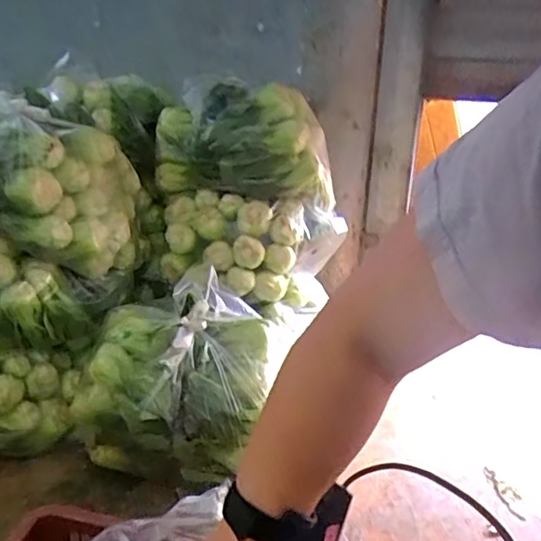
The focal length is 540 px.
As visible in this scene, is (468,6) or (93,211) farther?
(468,6)

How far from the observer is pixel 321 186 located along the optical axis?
1075mm

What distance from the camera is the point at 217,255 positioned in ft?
3.477

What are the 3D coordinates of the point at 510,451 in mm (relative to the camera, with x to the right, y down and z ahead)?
(408, 308, 925)

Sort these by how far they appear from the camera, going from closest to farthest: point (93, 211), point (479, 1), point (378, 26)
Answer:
point (93, 211) < point (479, 1) < point (378, 26)

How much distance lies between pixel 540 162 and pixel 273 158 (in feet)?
2.678

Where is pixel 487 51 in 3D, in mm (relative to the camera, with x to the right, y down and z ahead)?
(446, -451, 1119)

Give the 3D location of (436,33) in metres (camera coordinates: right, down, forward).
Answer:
(0.344, -0.492, 1.128)

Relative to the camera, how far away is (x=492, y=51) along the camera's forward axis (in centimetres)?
112.0

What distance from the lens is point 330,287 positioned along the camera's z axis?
4.533 feet

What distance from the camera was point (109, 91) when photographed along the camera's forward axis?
3.729ft

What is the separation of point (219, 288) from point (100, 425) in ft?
0.995

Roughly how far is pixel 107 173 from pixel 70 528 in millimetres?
598

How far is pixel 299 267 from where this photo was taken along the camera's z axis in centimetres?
109.9

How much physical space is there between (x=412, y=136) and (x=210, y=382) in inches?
30.67

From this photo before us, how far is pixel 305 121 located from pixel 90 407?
2.074 ft

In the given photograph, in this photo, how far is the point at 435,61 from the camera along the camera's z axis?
1138 mm

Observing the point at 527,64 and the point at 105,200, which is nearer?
the point at 105,200

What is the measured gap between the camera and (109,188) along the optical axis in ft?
3.125

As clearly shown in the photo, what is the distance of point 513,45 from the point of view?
1.119m

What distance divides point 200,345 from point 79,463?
0.318m

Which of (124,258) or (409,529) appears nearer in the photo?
(409,529)

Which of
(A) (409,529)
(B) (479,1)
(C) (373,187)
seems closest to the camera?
(A) (409,529)
